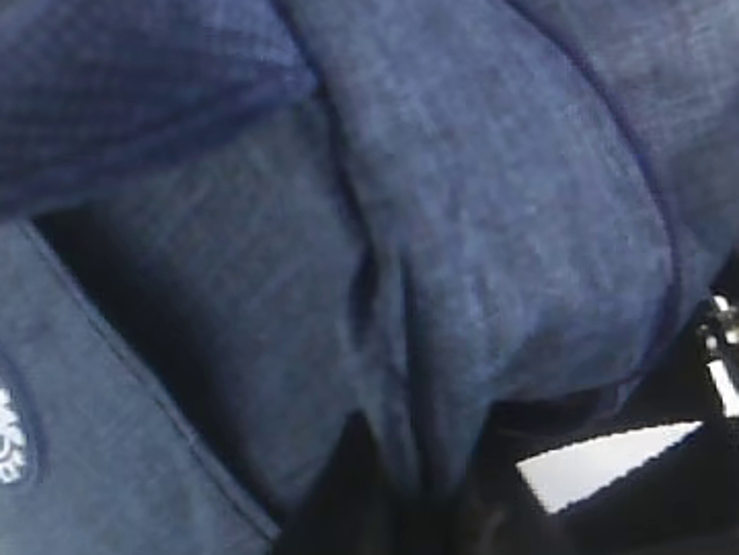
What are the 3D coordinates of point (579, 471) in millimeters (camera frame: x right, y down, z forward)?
(65, 59, 312)

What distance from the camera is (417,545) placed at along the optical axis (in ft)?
0.349

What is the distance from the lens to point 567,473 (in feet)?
1.020

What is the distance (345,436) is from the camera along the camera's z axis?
11.2 centimetres

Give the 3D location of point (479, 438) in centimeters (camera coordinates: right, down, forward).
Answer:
(1.2, 1.7, 10.7)

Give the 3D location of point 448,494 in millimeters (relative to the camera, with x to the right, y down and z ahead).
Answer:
(8, 21, 98)

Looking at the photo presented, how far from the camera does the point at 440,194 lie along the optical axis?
0.101m

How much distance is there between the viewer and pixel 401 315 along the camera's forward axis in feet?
0.336

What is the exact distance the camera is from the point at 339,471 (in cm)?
10.2

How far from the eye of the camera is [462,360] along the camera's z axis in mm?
102

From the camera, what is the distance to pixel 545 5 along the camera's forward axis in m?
0.114

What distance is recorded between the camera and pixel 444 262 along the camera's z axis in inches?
3.96
